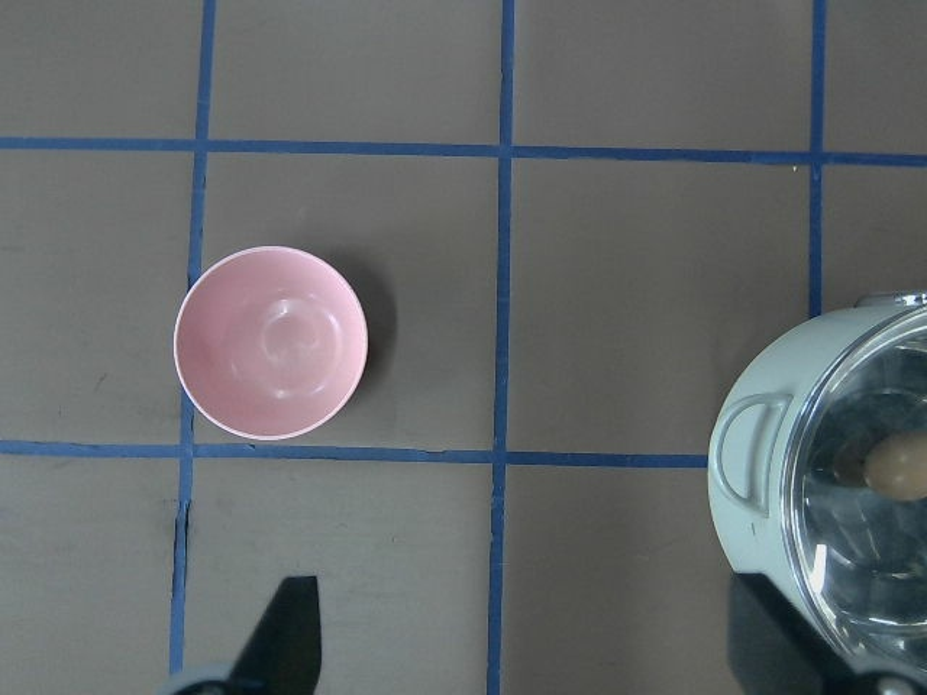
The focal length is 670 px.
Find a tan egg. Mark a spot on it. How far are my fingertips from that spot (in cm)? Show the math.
Where the fingertips would meet: pixel (519, 590), depth ≈ 16.0 cm
Tan egg: pixel (895, 462), depth ≈ 43.9 cm
Ahead = object depth - fingertip depth = 43.9 - 16.0 = 27.9 cm
Right of the fingertips ≈ 26.8 cm
Down from the fingertips ≈ 1.8 cm
Distance = √(ahead² + right² + down²) = √(27.9² + 26.8² + 1.8²) = 38.7 cm
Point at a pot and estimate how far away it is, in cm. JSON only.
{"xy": [787, 456], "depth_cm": 38.3}
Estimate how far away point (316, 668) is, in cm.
14.3
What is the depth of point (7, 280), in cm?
52.6
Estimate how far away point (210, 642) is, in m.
0.508
